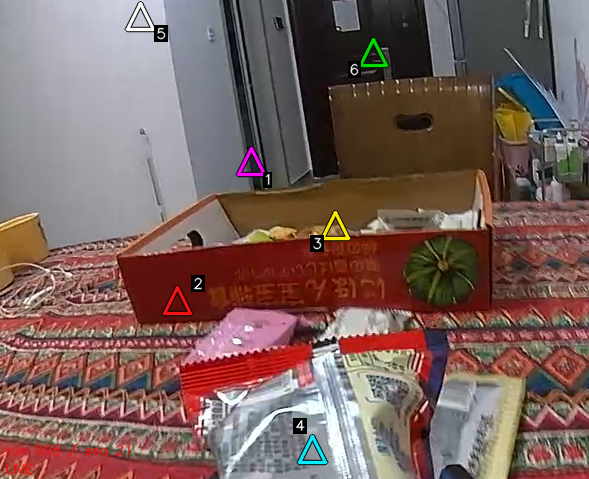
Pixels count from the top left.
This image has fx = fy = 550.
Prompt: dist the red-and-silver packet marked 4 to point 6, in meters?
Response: 4.94

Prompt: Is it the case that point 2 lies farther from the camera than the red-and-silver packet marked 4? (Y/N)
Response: Y

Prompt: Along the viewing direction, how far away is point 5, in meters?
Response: 2.80

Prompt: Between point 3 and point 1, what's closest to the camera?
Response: point 3

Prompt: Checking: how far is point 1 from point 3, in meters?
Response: 3.38

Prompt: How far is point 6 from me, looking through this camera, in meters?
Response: 4.69

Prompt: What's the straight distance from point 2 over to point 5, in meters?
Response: 2.76

